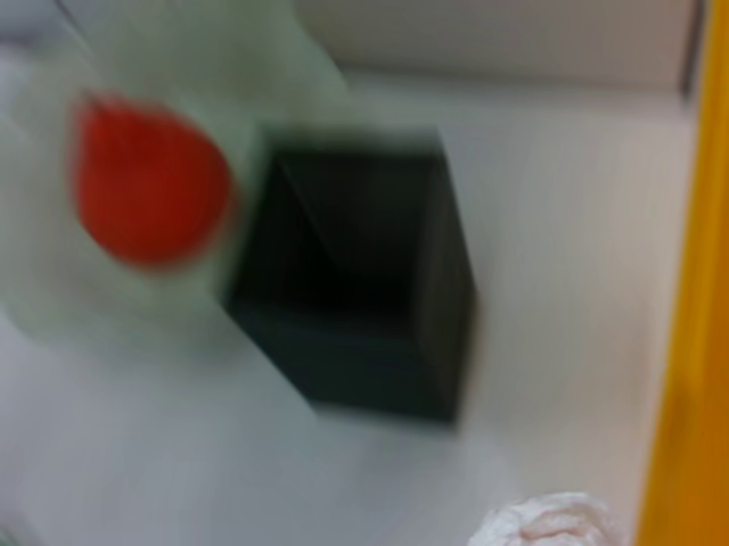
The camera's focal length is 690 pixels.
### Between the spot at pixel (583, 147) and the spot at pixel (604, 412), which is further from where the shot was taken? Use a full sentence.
Seen from the camera, of the spot at pixel (604, 412) and the spot at pixel (583, 147) the further one is the spot at pixel (583, 147).

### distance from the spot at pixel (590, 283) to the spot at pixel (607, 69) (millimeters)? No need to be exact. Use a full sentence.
Taking depth into account, the spot at pixel (590, 283) and the spot at pixel (607, 69) are 114 millimetres apart.

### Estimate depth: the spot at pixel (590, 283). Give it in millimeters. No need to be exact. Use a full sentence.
Looking through the camera, the spot at pixel (590, 283) is about 348 millimetres away.

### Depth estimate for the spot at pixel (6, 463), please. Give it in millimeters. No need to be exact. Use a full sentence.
The depth at the spot at pixel (6, 463) is 377 millimetres.

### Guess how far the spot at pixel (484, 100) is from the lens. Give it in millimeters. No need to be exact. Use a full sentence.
The spot at pixel (484, 100) appears at a camera distance of 411 millimetres.

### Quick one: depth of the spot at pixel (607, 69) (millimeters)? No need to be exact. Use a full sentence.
The estimated depth of the spot at pixel (607, 69) from the camera is 365 millimetres.

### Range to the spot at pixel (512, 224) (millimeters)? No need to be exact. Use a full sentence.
The depth at the spot at pixel (512, 224) is 376 millimetres.

